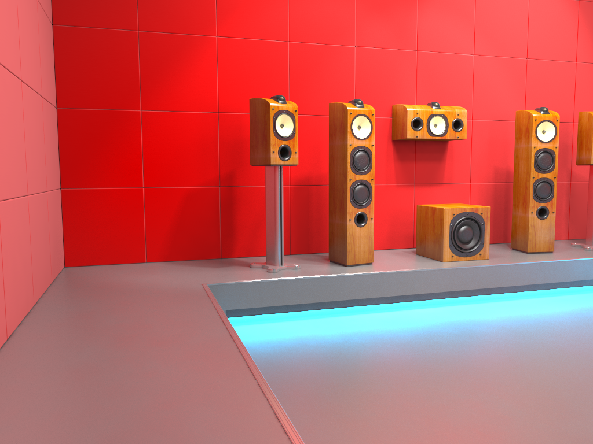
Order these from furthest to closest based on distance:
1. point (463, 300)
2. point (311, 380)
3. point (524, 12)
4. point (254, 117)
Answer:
1. point (524, 12)
2. point (463, 300)
3. point (254, 117)
4. point (311, 380)

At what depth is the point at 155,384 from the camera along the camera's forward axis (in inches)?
57.3

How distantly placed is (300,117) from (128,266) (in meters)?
1.55

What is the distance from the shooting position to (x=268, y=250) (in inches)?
127

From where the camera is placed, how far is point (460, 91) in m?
3.99

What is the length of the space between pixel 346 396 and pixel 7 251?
1371 millimetres

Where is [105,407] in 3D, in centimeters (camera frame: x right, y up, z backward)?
(-49, -48, -132)

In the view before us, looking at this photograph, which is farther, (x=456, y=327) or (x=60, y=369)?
(x=456, y=327)

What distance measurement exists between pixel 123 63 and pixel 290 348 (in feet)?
6.87

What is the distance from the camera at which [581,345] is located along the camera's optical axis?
2498 millimetres

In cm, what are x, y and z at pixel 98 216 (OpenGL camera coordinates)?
(-128, 4, -330)

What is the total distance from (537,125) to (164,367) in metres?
3.14

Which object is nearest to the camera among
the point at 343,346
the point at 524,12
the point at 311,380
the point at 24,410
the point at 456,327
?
the point at 24,410

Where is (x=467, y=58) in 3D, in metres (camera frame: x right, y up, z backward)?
(1.33, 1.27, -3.99)

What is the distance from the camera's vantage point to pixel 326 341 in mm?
2569

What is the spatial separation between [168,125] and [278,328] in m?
1.54

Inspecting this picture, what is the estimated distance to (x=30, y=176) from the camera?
2.34m

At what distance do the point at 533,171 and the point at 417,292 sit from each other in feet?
4.34

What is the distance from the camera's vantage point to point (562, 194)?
4.37m

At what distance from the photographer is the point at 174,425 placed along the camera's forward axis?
1219mm

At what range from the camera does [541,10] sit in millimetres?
4143

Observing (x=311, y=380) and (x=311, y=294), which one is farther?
(x=311, y=294)
